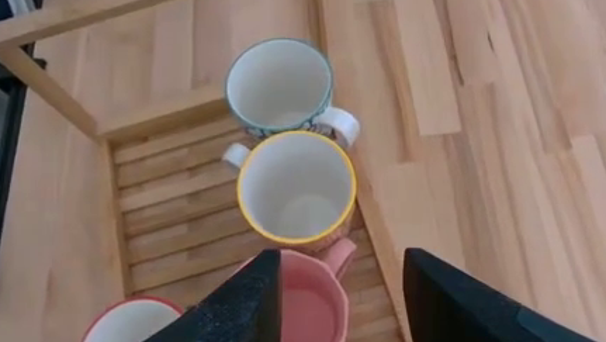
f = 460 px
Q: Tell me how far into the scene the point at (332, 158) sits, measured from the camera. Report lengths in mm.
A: 345 mm.
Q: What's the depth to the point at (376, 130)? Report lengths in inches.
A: 18.1 in.
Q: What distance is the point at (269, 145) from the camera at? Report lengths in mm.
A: 344 mm.
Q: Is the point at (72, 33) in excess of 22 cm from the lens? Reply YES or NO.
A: YES.
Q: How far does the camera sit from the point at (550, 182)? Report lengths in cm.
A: 41.9 cm.
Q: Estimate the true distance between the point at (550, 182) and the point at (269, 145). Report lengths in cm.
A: 26.7 cm.
